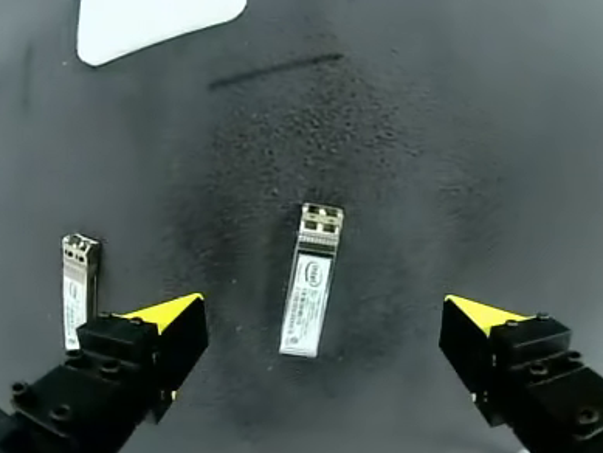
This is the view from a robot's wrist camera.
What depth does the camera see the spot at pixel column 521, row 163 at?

Approx. 11.7cm

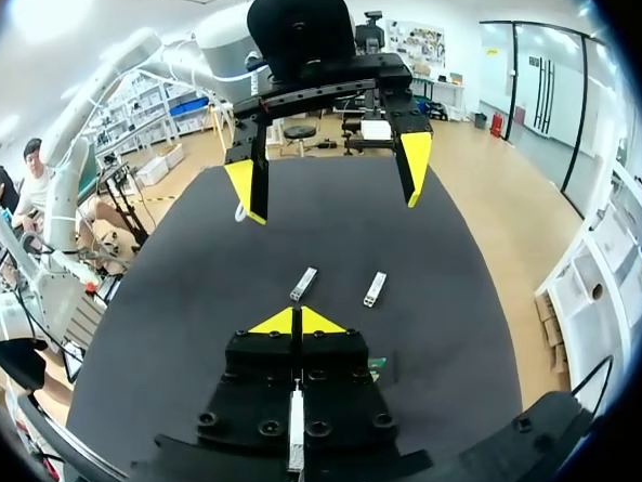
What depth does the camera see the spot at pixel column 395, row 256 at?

Approx. 35.3cm

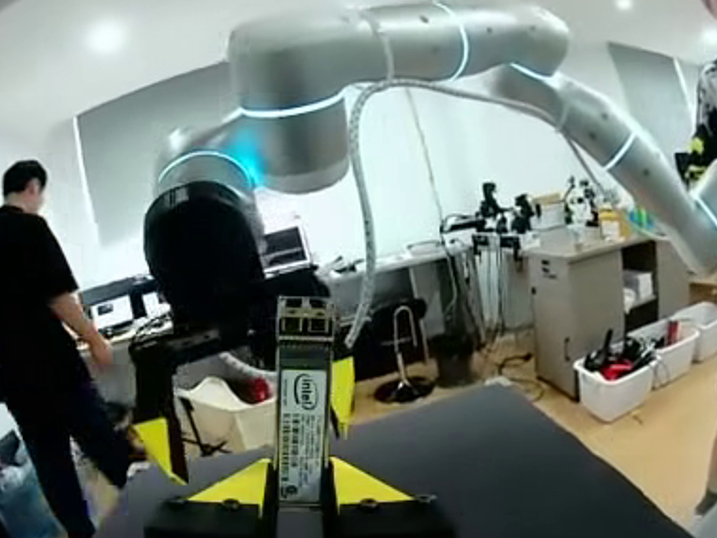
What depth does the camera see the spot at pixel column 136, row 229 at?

Approx. 281.0cm

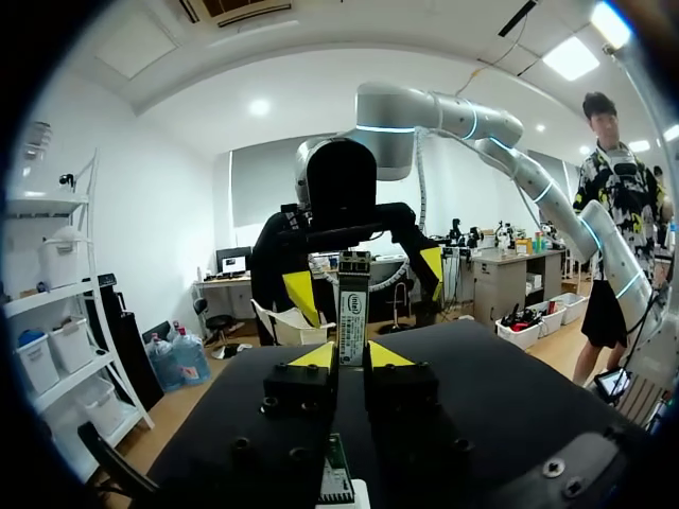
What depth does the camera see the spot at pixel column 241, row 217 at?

Approx. 293.1cm

